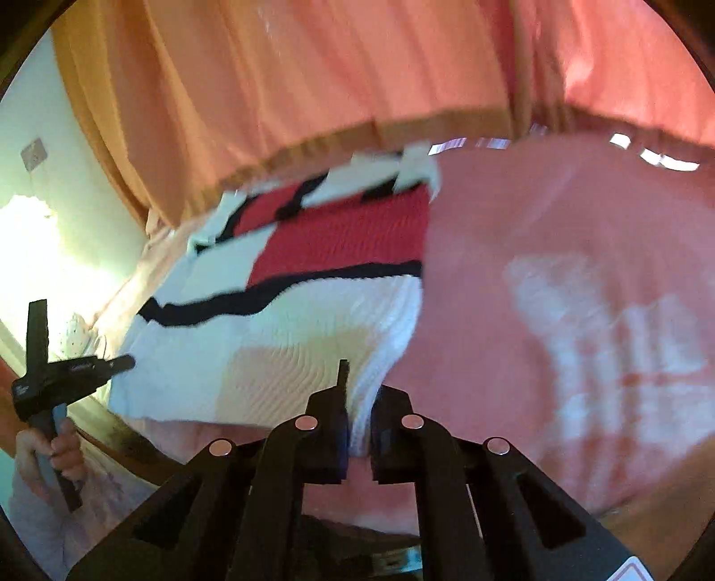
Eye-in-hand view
i need the depth for pixel (422, 359)
roughly 7.0 inches
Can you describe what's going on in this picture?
A black gripper is holding the edge of a white cloth with red and black areas, which is spread over a pinkish surface that looks like a bed. At the left, a hand is holding another black gripper close to the cloth's corner. Orange fabric hangs across the back of the scene.
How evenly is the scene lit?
Unevenly, with bright glare at left
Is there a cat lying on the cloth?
No, there is no cat on the cloth.
